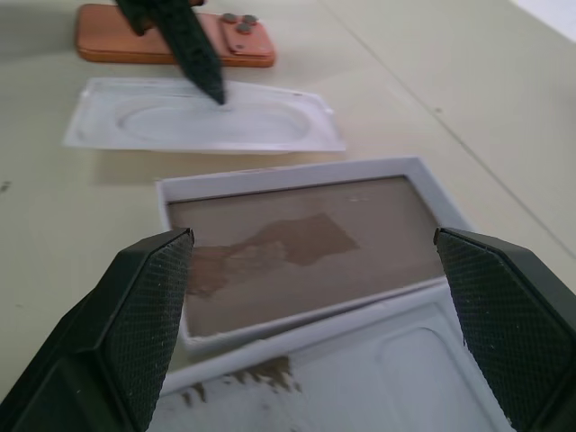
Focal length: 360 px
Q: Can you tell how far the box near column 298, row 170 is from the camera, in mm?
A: 228 mm
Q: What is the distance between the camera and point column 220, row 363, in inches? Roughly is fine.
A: 6 in
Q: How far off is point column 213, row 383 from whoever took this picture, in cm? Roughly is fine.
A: 15 cm
